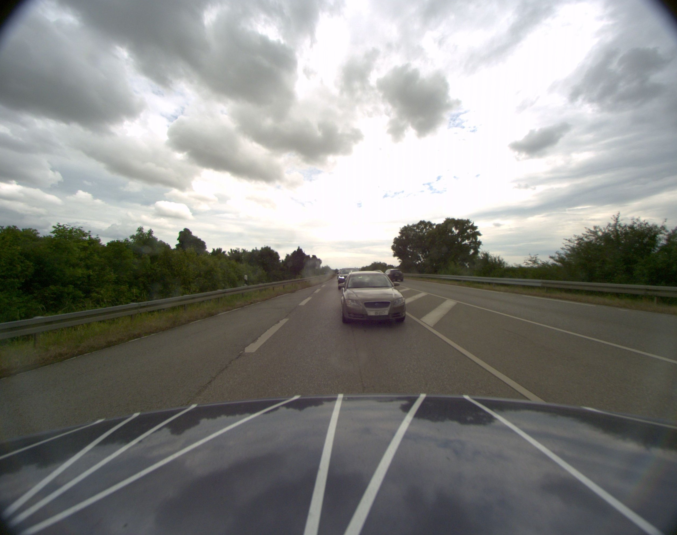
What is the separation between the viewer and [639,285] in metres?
9.20

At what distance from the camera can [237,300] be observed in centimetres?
1214

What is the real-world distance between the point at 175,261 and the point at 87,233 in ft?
17.3

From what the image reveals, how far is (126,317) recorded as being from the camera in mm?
6671

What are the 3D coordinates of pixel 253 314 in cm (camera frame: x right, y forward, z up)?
(-332, 955, -183)

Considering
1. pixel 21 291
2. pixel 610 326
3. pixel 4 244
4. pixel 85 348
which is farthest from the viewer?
pixel 21 291

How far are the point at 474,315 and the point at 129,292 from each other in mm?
20327

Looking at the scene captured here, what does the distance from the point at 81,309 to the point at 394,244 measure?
4152 centimetres

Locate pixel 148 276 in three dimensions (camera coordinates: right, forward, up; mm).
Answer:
(-14419, 18642, -690)

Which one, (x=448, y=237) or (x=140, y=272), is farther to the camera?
(x=448, y=237)

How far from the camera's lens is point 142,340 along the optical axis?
6.26 m

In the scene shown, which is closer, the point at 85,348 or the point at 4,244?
the point at 85,348

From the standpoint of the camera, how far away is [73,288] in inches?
520

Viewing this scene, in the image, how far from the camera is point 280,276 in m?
63.5

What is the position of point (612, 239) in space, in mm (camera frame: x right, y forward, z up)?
(11636, 10234, 1187)

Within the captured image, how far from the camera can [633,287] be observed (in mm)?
9050

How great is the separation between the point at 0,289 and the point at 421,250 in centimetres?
4006

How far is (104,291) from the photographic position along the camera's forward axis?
1401 cm

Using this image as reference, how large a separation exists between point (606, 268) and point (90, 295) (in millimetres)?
26112

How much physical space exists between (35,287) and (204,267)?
12.3 metres

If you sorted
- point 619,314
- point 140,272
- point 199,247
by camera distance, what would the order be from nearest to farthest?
1. point 619,314
2. point 140,272
3. point 199,247

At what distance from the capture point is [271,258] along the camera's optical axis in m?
59.6

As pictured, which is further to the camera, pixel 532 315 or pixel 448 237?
pixel 448 237
